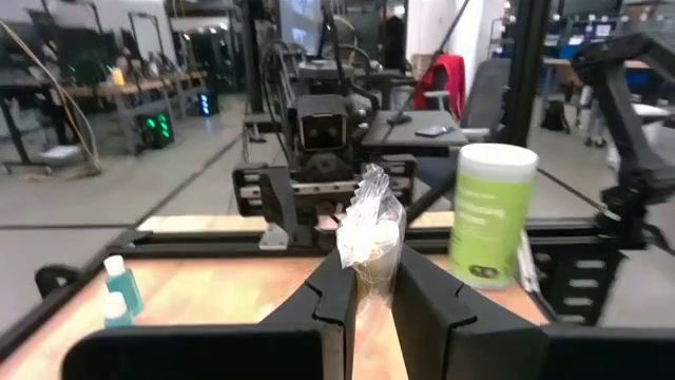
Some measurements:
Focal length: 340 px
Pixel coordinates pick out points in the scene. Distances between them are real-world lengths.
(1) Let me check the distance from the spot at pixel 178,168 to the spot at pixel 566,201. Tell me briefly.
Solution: Around 3.99 meters.
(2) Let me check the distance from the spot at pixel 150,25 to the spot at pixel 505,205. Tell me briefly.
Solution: Around 6.26 meters.
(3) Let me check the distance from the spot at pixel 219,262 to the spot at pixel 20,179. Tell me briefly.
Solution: Around 4.53 meters.
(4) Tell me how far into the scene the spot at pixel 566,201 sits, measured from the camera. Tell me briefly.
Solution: Depth: 2.92 meters.
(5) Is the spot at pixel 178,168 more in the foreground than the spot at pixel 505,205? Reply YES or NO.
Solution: NO
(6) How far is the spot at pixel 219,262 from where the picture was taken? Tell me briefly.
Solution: Roughly 0.64 meters.
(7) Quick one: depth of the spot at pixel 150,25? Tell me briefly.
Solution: Close to 5.22 meters.
